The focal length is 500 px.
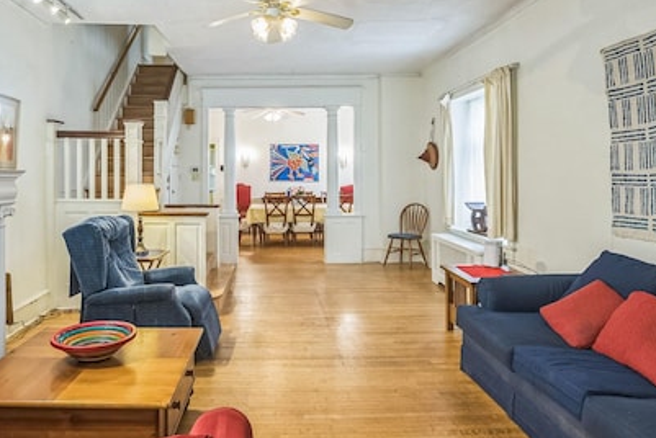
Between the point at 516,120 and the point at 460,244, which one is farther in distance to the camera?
the point at 460,244

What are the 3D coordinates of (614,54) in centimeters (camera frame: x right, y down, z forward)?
(176, -103, 321)

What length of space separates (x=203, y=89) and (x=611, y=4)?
5.25 metres

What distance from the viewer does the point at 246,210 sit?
1023 centimetres

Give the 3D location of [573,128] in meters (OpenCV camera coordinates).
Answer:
(1.73, -0.66, 3.71)

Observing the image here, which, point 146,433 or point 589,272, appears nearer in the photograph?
point 146,433

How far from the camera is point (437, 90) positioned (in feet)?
21.6

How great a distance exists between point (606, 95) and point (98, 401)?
11.2 ft

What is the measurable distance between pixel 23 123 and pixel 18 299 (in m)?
1.53

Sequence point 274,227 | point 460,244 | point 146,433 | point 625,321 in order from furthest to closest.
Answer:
point 274,227 > point 460,244 > point 625,321 > point 146,433

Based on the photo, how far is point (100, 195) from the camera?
15.6 ft

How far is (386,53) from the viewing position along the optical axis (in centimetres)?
593

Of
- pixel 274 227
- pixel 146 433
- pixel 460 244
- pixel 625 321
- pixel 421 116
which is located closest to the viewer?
pixel 146 433

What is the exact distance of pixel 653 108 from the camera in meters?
2.94

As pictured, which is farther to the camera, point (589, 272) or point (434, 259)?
point (434, 259)

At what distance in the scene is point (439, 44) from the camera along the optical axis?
18.5ft

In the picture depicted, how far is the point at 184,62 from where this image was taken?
243 inches

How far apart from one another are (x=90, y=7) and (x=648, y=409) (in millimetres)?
4459

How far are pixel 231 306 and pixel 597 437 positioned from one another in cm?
354

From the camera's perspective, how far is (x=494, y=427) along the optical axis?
2906 millimetres

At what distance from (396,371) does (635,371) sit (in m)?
1.50

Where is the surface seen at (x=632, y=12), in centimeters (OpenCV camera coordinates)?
(180, -124, 307)

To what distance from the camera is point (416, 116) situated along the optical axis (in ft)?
24.1
